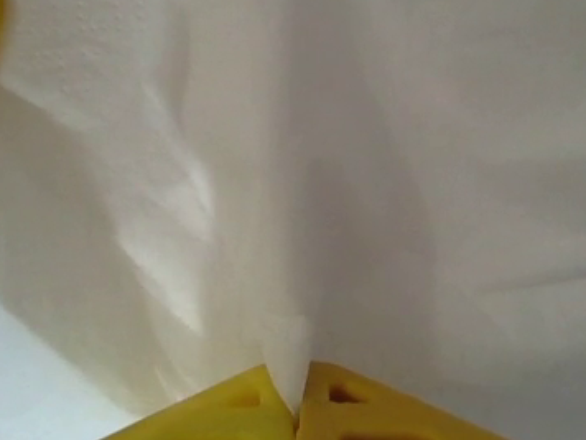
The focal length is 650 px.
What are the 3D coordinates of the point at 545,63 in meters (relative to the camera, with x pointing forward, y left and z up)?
(0.082, -0.033, 0.020)

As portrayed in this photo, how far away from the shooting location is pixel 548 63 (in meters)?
0.082

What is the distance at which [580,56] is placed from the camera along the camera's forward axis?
8.2cm

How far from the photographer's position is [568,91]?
83 mm

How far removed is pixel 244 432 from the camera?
0.073 m

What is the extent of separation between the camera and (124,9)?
0.243 ft

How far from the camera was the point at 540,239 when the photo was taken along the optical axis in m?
0.086

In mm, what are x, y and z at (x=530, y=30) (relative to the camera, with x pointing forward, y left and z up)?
(81, -30, 24)

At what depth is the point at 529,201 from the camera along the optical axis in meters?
0.085

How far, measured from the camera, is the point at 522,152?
3.28 inches

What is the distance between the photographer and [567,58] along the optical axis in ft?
0.270

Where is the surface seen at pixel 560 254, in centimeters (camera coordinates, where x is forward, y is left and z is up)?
(8.6, -3.5, -0.4)
